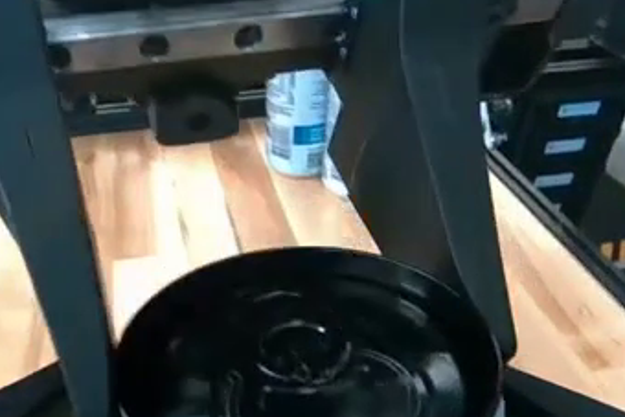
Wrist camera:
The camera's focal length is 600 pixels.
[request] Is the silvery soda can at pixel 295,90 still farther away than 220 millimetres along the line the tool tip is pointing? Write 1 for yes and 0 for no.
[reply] 1
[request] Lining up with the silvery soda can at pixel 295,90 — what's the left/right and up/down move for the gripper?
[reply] Right: 39 millimetres, then up: 37 millimetres
